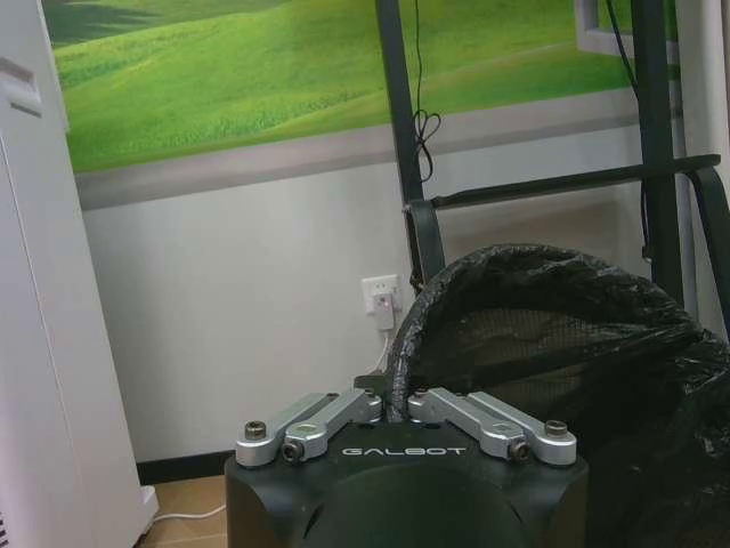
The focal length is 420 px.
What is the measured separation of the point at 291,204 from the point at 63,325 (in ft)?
1.465

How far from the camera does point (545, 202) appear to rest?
85.4 centimetres

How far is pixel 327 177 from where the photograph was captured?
33.39 inches

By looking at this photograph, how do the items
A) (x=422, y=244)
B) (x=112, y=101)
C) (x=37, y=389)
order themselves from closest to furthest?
1. (x=37, y=389)
2. (x=422, y=244)
3. (x=112, y=101)

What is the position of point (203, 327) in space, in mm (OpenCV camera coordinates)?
(-319, 119, 884)

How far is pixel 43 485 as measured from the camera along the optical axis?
496mm

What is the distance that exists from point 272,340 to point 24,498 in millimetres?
472

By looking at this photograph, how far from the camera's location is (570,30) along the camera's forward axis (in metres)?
0.814

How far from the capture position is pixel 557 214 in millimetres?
856

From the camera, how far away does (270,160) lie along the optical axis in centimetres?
84.4

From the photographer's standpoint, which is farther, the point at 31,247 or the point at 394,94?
the point at 394,94

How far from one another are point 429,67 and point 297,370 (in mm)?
678

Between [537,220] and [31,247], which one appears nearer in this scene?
[31,247]

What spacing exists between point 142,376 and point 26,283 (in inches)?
17.22

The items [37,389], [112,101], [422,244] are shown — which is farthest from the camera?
[112,101]

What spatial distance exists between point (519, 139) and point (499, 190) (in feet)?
0.893

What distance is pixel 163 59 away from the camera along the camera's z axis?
2.693 feet

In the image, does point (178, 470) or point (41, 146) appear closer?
point (41, 146)

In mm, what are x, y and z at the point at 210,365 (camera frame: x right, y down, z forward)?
(-307, 204, 893)

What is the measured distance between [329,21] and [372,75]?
0.134 metres

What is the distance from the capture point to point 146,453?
0.912 m

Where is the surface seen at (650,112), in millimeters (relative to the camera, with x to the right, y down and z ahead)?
(542, -289, 749)

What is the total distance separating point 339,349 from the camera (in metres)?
0.888
